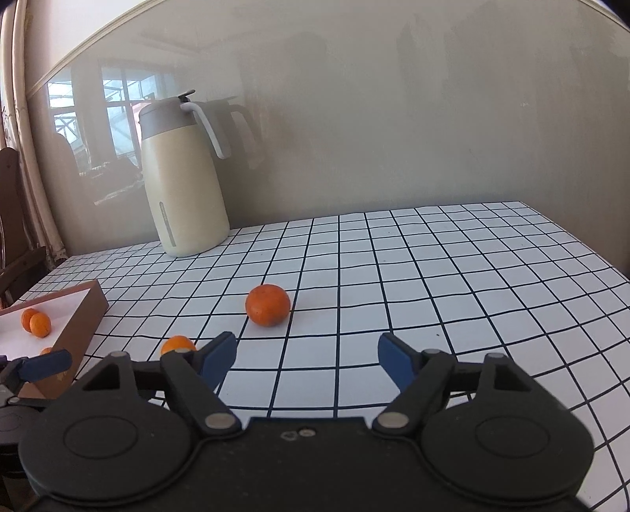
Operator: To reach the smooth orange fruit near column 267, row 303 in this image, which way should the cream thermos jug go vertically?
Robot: down
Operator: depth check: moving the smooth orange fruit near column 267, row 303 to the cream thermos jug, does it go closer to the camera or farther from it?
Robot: farther
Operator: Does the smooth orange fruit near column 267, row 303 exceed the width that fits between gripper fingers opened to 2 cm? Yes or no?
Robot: Yes
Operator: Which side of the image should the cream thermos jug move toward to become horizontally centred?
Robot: right
